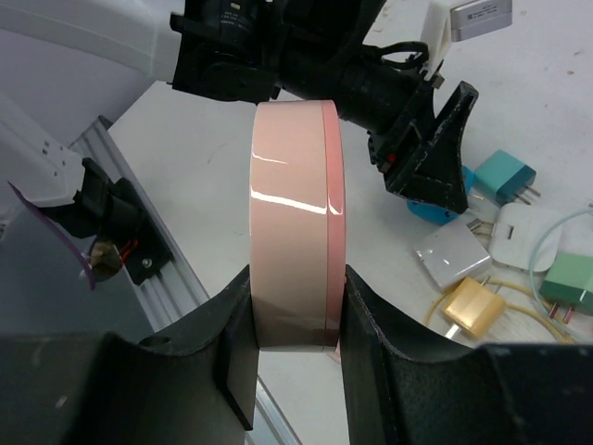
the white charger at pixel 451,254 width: 0.057 m
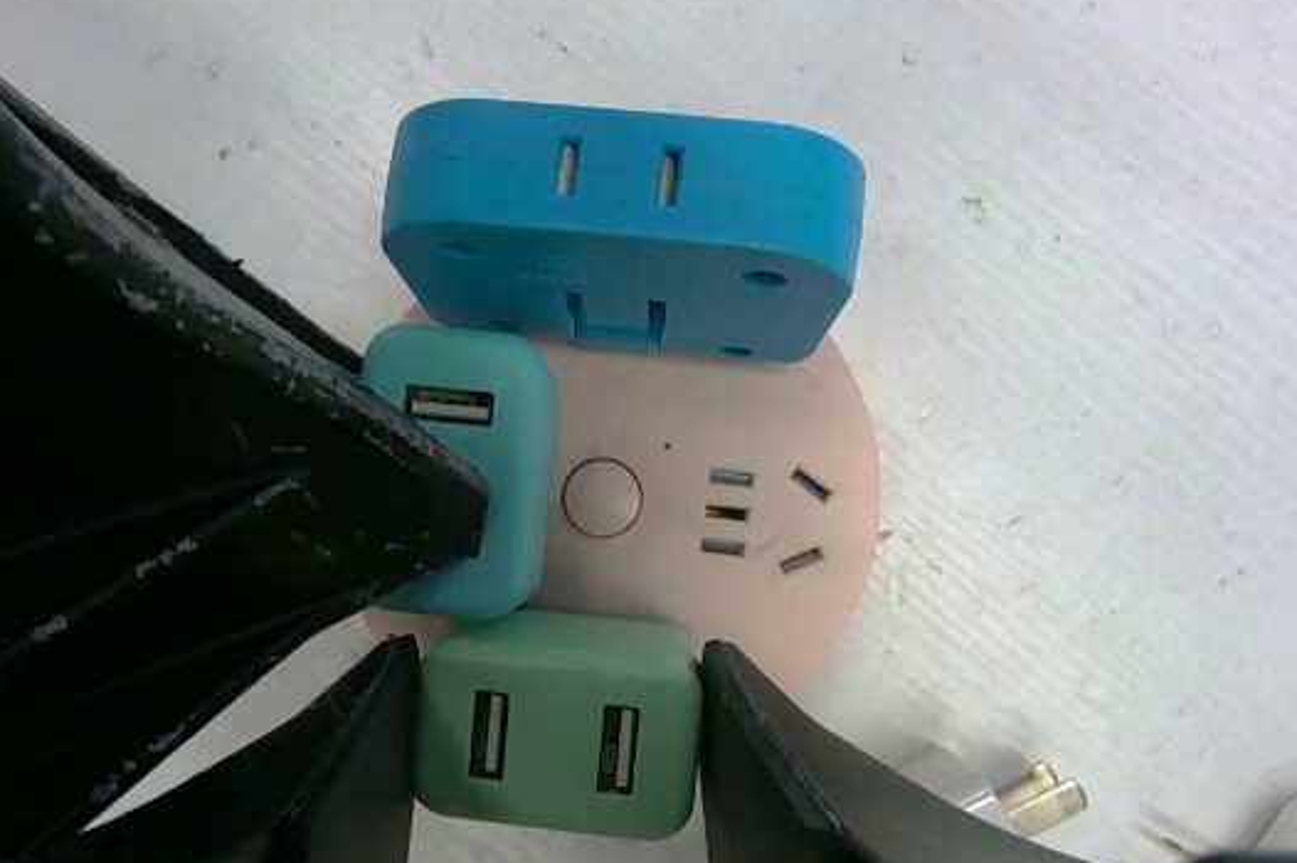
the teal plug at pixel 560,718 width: 0.038 m
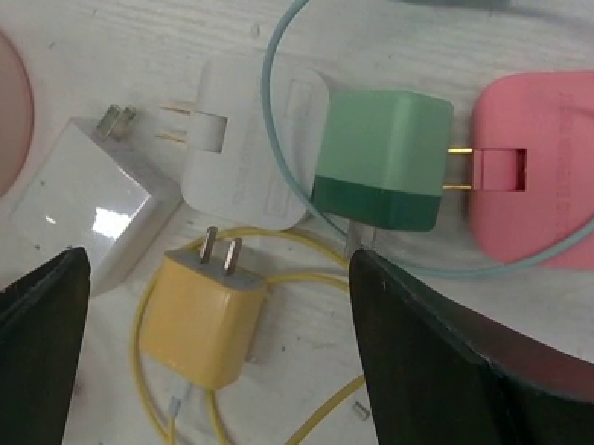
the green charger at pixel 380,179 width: 0.044 m
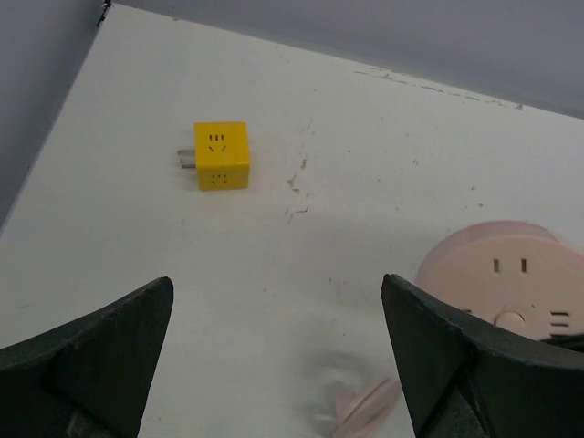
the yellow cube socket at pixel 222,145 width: 0.057 m
